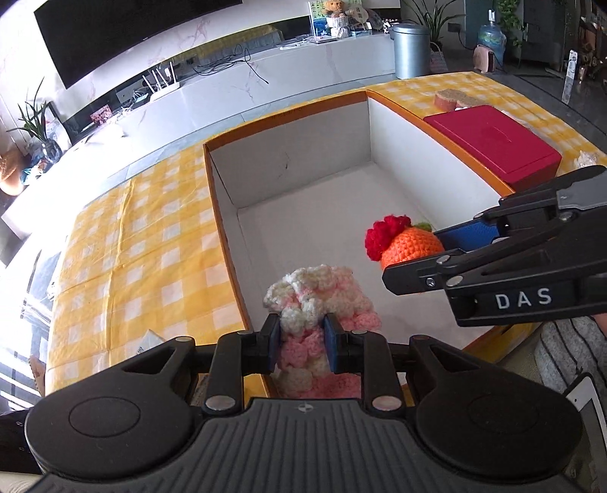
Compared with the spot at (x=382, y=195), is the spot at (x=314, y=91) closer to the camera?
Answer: No
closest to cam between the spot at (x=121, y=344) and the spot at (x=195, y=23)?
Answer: The spot at (x=121, y=344)
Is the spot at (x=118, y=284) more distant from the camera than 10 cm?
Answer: Yes
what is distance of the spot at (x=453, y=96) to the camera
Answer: Roughly 43 cm
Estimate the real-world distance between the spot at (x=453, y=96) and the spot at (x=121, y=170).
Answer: Roughly 178 cm
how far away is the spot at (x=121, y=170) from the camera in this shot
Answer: Roughly 146 cm
